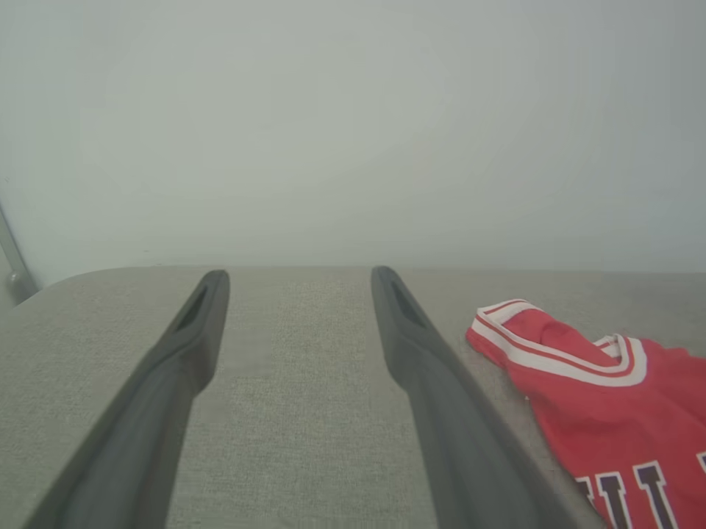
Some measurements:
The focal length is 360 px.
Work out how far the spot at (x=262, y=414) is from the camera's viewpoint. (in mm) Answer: about 256 millimetres
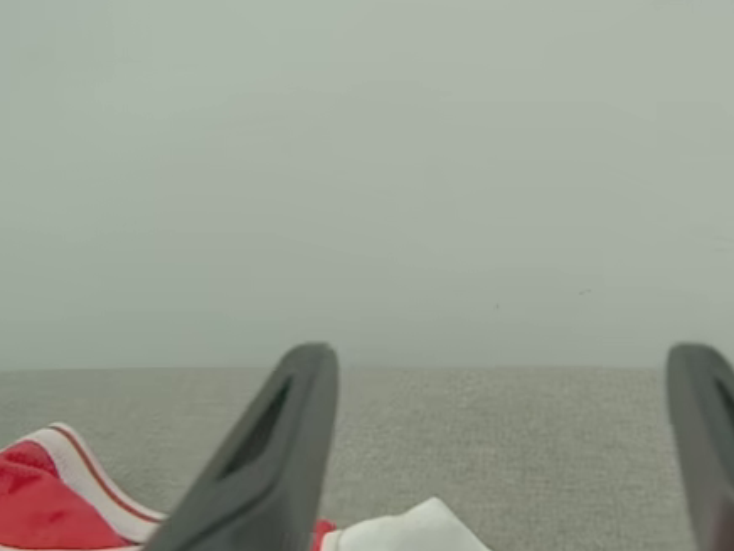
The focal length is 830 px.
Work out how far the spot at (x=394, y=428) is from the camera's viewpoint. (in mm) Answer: about 414 millimetres
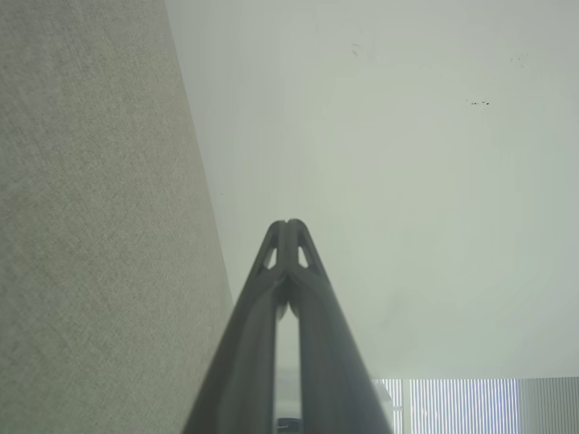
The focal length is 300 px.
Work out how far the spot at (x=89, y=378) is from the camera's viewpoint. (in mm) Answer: about 193 millimetres
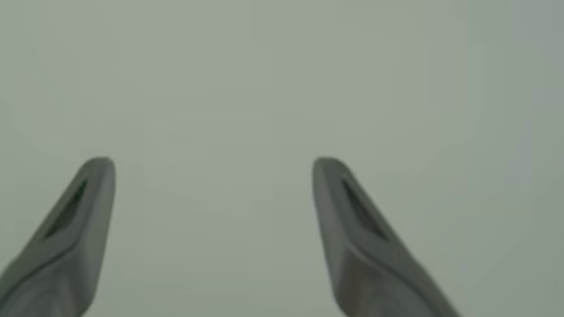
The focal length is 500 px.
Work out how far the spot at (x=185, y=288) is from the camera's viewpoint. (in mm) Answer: about 564 millimetres
